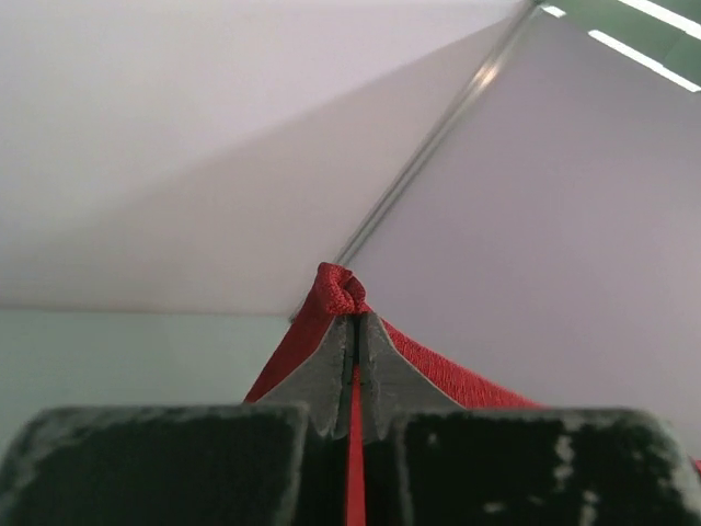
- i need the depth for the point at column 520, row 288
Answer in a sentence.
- Along the camera's viewing axis, the point at column 520, row 288 is 36.6 inches out.
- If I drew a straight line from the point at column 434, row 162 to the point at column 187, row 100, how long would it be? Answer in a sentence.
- As the crow flies, the point at column 434, row 162 to the point at column 187, row 100 is 22.5 inches.
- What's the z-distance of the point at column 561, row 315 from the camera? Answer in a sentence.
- From the lens, the point at column 561, row 315 is about 34.6 inches away.
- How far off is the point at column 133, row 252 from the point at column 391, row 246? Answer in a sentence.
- The Euclidean distance from the point at column 391, row 246 to the point at column 133, row 252 measures 22.3 inches.
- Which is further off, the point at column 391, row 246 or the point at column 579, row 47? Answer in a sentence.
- When the point at column 391, row 246 and the point at column 579, row 47 are compared by camera distance, the farther is the point at column 391, row 246.
